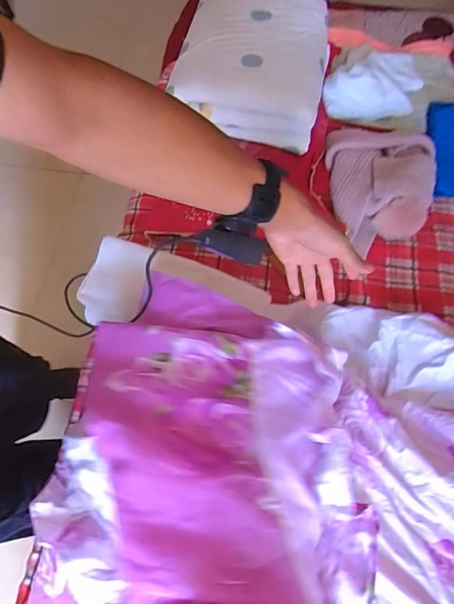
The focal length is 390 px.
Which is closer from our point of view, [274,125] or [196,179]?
[196,179]

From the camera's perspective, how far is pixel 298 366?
0.574 metres

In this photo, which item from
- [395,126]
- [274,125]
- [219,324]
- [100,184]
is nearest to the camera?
[219,324]

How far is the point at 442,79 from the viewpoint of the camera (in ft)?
3.436

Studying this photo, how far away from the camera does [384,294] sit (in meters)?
0.828

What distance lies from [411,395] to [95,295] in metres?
0.619

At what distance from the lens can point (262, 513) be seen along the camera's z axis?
45.5 centimetres

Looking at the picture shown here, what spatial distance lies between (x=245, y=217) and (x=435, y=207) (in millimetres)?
709

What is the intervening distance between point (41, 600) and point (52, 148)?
575 millimetres

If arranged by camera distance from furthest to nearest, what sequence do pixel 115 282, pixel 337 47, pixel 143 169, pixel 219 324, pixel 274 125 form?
pixel 337 47, pixel 274 125, pixel 115 282, pixel 219 324, pixel 143 169

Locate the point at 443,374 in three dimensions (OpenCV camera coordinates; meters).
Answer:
(0.390, 0.132, 0.709)

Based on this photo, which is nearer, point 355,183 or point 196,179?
point 196,179

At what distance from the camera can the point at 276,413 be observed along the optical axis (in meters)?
0.525

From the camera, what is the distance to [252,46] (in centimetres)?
86.3

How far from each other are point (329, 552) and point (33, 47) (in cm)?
61.8

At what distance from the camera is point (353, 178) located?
2.941ft

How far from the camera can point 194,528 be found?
44.4cm

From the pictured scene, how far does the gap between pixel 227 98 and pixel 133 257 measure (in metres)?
0.390

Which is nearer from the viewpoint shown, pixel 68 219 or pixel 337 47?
pixel 337 47

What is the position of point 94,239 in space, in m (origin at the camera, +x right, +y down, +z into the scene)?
(-0.556, -0.260, 1.647)

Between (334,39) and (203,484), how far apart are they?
4.078 feet

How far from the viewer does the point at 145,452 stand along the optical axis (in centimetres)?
45.1

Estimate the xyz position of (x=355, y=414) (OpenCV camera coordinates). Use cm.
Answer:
(21.6, 18.8, 65.9)
